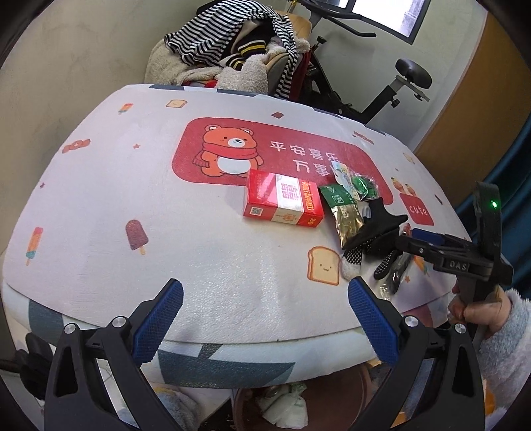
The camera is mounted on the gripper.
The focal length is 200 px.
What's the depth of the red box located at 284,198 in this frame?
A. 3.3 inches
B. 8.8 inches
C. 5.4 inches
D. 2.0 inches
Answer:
B
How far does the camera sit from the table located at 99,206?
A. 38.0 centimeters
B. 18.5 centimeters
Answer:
B
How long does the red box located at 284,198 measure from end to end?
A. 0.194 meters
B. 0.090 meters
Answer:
B
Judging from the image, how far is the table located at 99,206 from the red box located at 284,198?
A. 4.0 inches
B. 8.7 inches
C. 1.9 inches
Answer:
B
